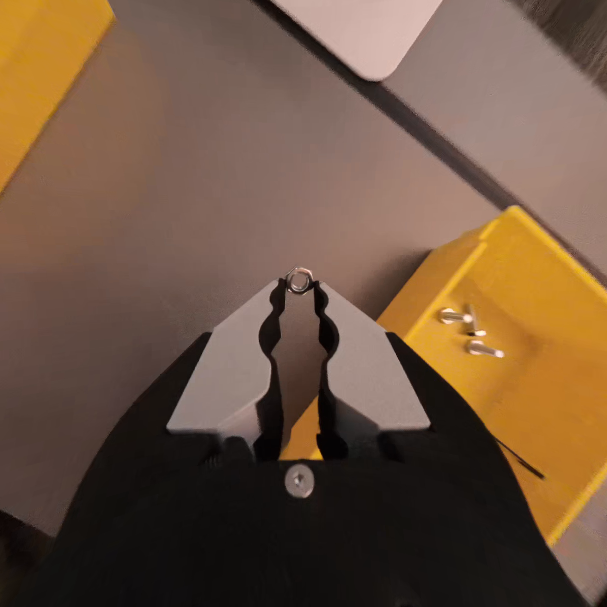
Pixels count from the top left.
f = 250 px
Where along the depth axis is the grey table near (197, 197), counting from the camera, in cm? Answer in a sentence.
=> The camera is 26.5 centimeters from the grey table near (197, 197).
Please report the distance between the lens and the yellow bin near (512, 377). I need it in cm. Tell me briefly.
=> Around 30.8 centimeters.
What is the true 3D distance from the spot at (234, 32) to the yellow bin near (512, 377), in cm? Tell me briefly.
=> approx 48.6 centimeters
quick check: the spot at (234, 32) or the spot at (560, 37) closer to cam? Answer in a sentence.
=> It's the spot at (234, 32).
